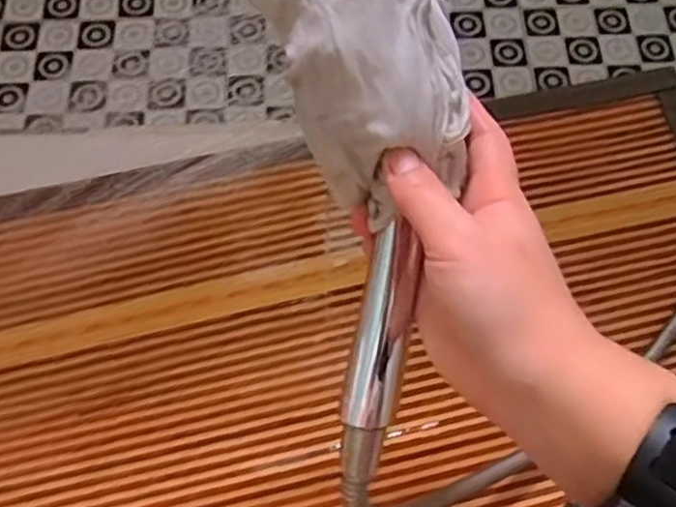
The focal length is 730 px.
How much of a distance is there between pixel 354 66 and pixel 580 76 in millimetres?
481

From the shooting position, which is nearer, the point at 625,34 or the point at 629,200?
the point at 629,200

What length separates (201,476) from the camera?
58.0cm

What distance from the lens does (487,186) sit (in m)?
0.317

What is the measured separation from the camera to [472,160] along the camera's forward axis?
1.099 feet

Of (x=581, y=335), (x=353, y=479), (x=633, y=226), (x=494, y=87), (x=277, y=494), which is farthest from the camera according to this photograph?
(x=494, y=87)

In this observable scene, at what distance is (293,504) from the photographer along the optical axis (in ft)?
1.843

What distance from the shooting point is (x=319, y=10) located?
0.292m

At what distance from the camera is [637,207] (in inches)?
25.24

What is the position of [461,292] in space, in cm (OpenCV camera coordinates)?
(4.9, 1.5, 28.4)

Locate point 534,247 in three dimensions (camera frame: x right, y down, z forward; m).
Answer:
(0.080, -0.003, 0.291)

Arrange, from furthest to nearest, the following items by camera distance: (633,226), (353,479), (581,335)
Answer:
(633,226), (353,479), (581,335)

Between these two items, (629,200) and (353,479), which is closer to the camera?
(353,479)

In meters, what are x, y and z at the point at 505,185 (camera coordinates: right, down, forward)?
(0.075, -0.031, 0.320)

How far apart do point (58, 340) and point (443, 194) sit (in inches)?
16.61

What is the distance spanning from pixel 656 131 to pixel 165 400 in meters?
0.505

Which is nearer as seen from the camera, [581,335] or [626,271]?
[581,335]

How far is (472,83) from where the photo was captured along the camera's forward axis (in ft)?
2.306

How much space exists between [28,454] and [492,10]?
1.942 feet

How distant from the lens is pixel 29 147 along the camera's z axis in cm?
68.8

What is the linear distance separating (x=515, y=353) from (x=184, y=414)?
38.8 centimetres

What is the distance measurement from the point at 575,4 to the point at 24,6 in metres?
0.567

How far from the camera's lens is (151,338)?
61.8 centimetres
